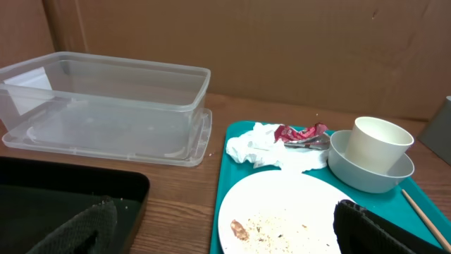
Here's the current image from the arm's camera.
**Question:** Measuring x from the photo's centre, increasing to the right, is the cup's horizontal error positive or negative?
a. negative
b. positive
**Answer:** b

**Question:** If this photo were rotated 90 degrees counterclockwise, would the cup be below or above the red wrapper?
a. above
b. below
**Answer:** a

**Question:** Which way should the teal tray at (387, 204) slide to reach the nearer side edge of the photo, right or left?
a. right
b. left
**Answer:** a

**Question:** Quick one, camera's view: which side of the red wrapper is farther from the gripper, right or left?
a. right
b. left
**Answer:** a

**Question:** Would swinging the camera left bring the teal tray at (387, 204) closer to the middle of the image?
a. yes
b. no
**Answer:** b

